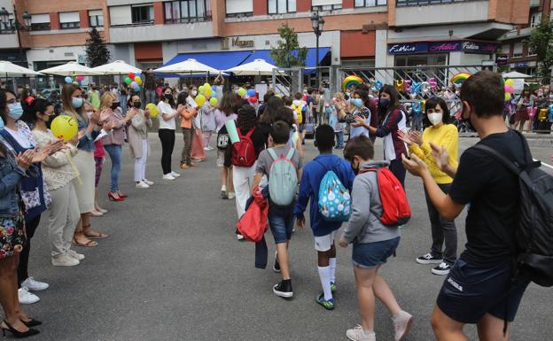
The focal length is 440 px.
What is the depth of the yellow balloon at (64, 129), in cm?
448.8
